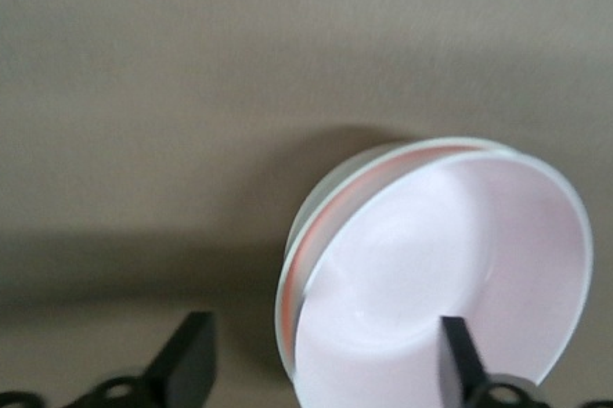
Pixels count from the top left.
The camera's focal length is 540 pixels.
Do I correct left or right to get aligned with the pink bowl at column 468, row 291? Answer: right
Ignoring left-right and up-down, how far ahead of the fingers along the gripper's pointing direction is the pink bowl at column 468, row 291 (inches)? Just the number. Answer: 2.4
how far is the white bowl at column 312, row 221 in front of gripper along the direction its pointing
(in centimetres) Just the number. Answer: 1.4
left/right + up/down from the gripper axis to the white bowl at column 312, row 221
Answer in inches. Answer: left: 0.2 and up: 1.6
